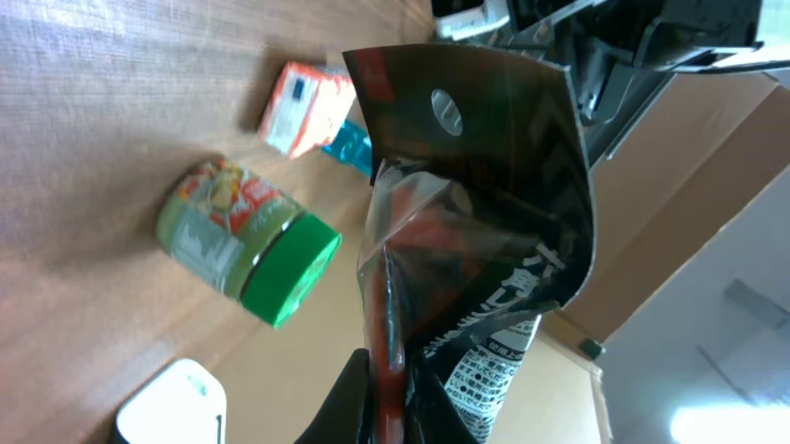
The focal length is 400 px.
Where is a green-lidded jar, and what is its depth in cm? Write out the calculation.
Location: (237, 232)
Opposite edges: (211, 283), (278, 190)
Apparent size = √((278 - 211)² + (283 - 190)²) = 115 px
Physical size ≈ 6.0 cm
Depth = focal length × physical size / apparent size = 400 × 6.0 / 115 = 20.9 cm
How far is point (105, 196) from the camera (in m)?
0.17
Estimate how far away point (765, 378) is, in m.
2.10
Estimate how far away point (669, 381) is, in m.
2.39
